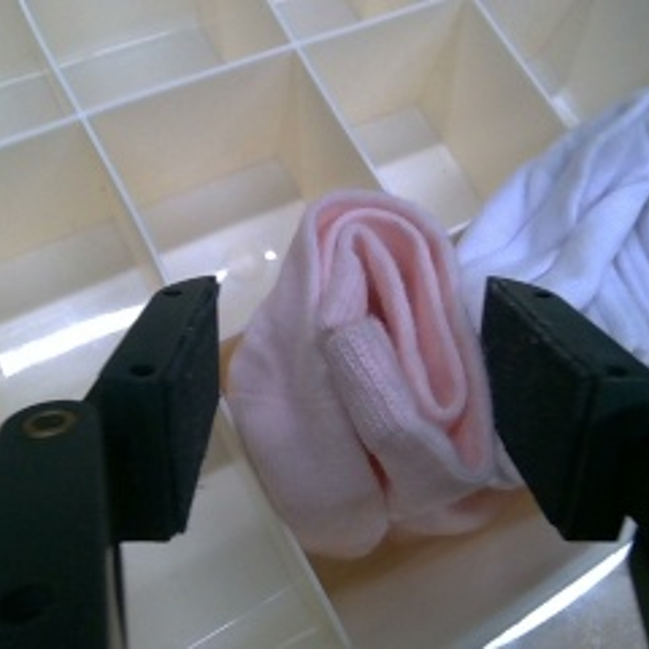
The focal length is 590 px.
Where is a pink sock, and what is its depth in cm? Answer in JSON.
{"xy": [361, 388], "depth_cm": 9.6}
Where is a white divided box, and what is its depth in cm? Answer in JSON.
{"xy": [22, 158], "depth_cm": 13.9}
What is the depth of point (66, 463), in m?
0.062
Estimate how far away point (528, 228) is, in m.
0.133
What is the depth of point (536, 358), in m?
0.081
